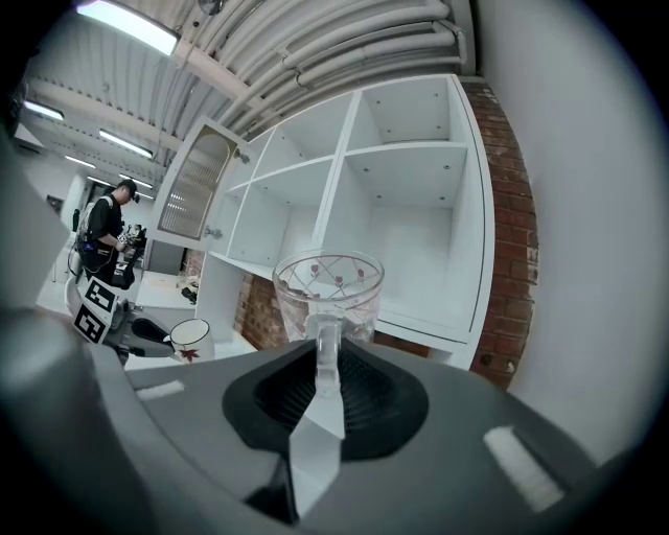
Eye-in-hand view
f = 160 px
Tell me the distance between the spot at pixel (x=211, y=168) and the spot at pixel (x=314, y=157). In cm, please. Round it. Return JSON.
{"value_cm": 53}
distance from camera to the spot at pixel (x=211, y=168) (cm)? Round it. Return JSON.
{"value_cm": 61}
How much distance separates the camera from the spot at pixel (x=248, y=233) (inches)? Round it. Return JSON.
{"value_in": 23}
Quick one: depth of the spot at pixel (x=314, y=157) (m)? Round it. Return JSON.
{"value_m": 0.75}
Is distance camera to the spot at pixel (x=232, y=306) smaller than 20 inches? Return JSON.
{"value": false}
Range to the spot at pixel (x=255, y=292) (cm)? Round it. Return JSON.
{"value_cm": 90}
